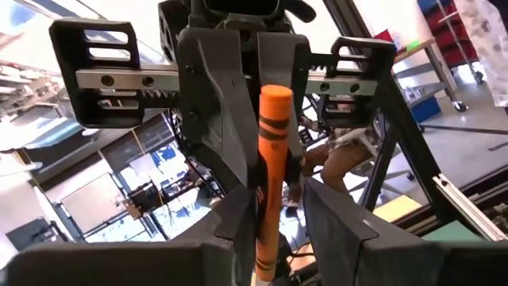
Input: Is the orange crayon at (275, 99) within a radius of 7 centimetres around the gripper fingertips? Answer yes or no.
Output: Yes.
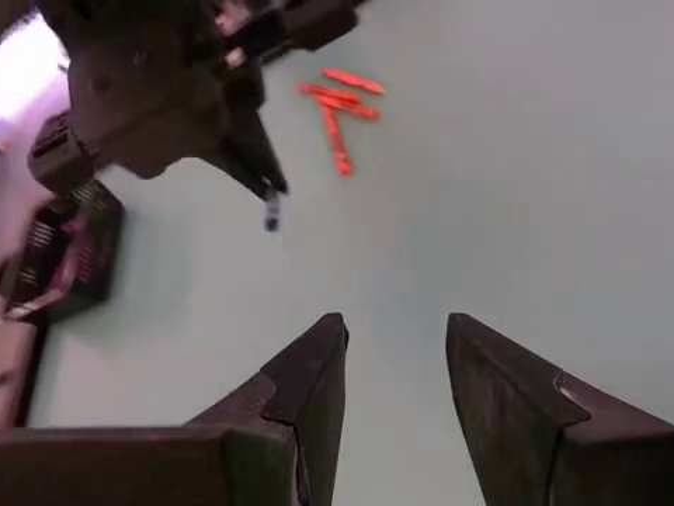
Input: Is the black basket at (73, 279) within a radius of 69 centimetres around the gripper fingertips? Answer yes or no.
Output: Yes.
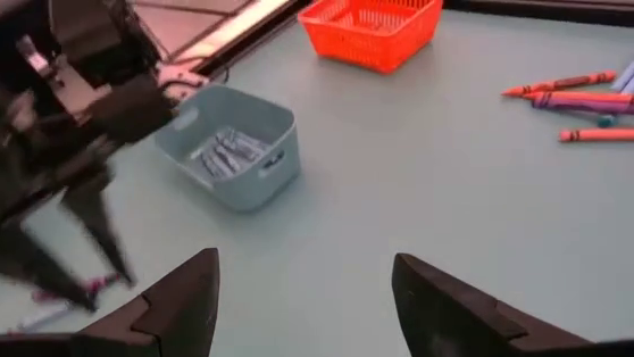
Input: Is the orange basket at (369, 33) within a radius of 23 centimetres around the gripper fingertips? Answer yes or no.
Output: No.
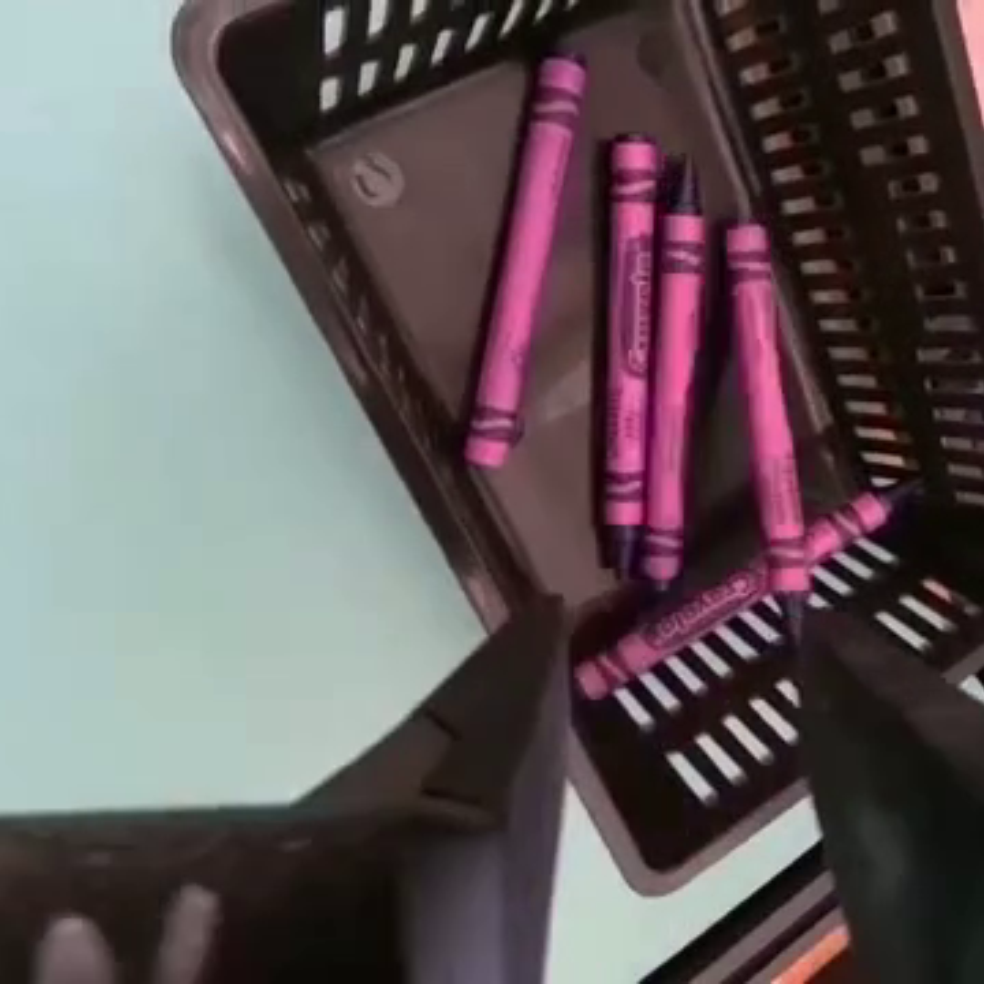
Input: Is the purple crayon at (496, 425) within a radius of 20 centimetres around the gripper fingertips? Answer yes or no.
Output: Yes.
